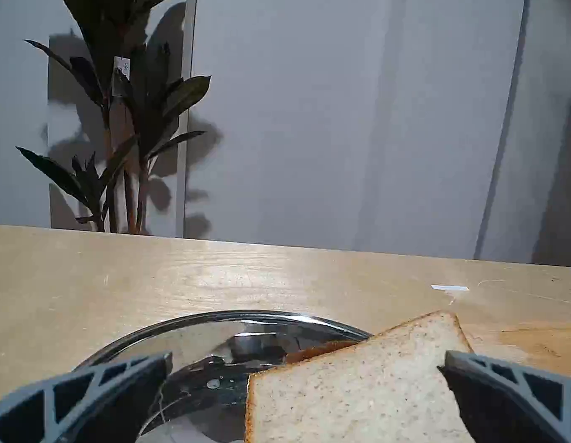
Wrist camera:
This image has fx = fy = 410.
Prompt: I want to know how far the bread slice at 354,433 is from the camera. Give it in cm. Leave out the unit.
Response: 17.7

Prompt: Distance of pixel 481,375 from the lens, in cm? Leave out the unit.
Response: 8.8

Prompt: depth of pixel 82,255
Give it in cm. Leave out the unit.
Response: 43.2

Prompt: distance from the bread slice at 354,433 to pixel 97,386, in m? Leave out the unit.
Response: 0.132

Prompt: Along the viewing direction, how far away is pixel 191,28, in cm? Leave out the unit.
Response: 158.3

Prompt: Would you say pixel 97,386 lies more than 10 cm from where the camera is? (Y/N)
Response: N

